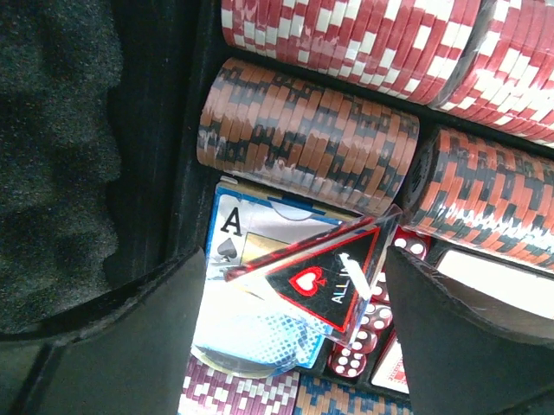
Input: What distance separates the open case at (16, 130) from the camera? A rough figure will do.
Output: 106 mm
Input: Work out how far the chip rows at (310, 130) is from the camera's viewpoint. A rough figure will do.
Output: 117 mm
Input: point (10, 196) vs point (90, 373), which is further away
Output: point (10, 196)
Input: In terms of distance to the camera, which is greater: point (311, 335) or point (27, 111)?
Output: point (311, 335)
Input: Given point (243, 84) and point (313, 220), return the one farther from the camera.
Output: point (313, 220)
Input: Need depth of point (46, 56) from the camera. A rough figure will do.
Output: 103 mm
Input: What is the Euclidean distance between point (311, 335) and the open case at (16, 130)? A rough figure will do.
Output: 142 mm
